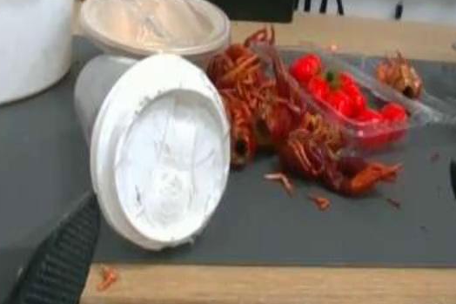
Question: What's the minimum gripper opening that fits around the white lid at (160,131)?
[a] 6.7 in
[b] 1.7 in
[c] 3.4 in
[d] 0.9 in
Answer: c

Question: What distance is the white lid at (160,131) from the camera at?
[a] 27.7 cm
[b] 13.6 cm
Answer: a

